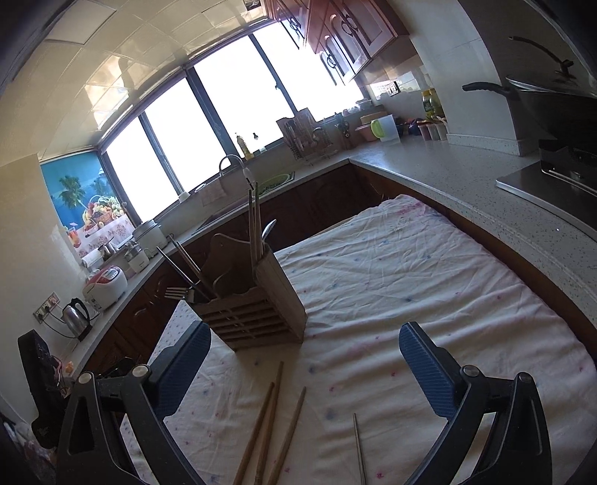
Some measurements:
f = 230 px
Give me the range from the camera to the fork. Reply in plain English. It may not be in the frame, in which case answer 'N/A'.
Depth: 0.33 m.
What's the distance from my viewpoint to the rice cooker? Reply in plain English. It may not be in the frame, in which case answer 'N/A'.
The camera is 0.98 m from the rice cooker.
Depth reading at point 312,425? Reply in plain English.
0.21 m from the camera.
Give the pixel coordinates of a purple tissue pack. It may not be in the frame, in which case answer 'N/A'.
N/A
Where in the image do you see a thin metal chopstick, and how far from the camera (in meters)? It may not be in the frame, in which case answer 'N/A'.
359,448, 0.16 m
